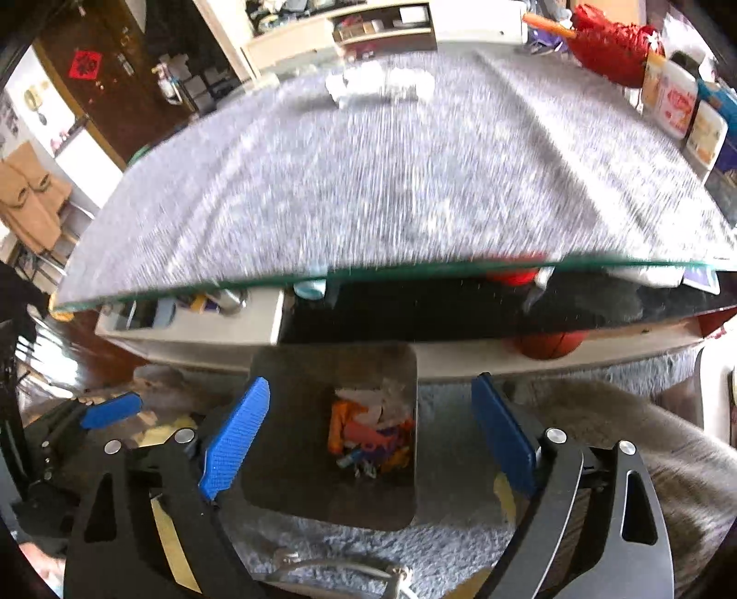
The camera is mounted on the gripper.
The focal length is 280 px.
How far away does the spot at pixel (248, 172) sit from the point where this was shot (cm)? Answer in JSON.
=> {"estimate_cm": 22.2}
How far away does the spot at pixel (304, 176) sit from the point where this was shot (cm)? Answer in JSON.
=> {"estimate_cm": 19.4}
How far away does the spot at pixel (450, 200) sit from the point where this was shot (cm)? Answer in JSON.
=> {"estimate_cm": 15.0}
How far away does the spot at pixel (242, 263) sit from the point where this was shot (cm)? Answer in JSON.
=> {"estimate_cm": 16.6}
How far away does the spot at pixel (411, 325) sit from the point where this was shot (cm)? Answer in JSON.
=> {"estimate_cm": 31.1}
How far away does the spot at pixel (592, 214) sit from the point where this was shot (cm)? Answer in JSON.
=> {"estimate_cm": 12.0}
